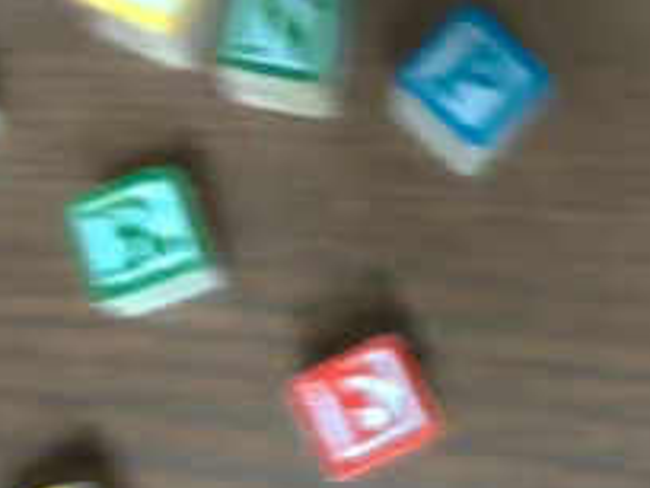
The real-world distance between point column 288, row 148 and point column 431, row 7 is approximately 61 millimetres.
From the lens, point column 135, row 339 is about 301 millimetres away.
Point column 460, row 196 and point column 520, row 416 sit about 66 millimetres from each other.
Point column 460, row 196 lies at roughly 303 millimetres from the camera.
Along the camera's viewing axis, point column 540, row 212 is 301 millimetres out.
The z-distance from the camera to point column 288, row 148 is 309 millimetres.
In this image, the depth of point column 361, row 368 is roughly 266 millimetres.
